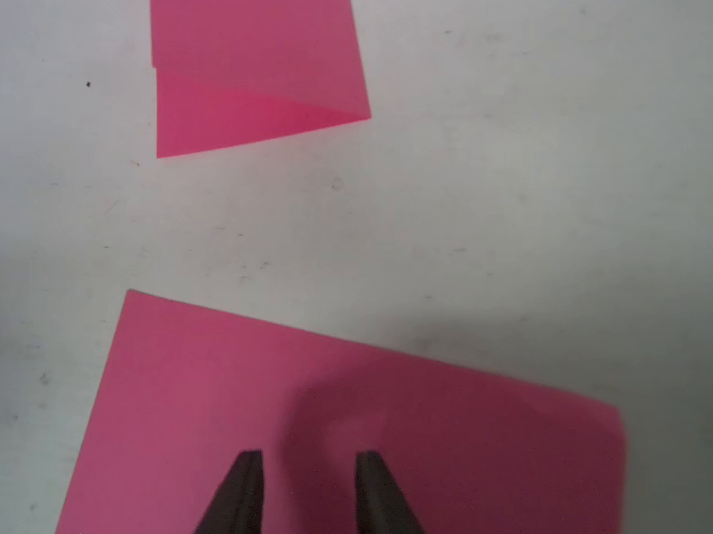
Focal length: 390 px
Give the horizontal offset in the image from the fingertips to the flat pink square paper seen at (183,387). -> 0.039 m to the left.
How much approach distance remains between the fingertips and the flat pink square paper seen at (183,387)? -> 0.027 m.
